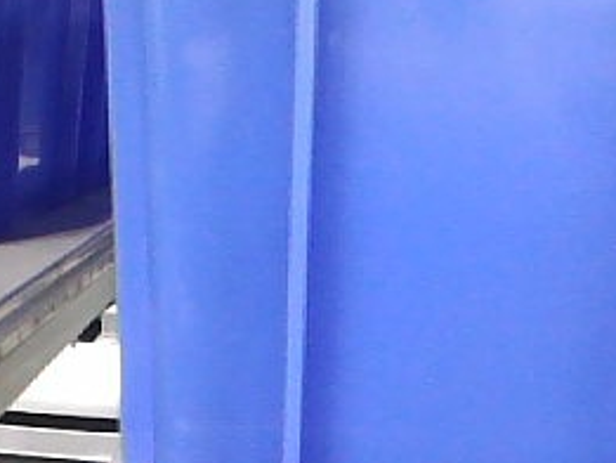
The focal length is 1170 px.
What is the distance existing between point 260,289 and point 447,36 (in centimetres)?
5.8

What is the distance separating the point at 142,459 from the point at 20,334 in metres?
0.207

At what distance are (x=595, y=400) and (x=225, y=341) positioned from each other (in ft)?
0.236

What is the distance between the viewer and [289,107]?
0.712 feet

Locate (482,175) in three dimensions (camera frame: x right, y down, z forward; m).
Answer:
(0.032, -0.010, 0.218)

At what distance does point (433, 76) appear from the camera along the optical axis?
21.5cm

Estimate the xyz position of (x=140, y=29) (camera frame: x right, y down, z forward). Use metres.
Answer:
(-0.032, -0.039, 0.226)

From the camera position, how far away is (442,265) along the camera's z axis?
221 mm

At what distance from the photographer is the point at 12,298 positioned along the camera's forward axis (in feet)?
1.391

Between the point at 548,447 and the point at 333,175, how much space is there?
67 millimetres

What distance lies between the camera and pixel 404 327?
22.3 centimetres

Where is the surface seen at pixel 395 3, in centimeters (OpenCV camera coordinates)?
(1.5, -4.1, 21.3)

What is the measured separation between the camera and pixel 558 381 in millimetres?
224

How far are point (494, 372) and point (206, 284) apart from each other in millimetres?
58

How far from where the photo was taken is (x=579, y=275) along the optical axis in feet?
0.724

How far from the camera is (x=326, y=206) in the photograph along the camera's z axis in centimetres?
21.9

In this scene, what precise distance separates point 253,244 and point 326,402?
0.034 meters

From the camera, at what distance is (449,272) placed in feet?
0.726
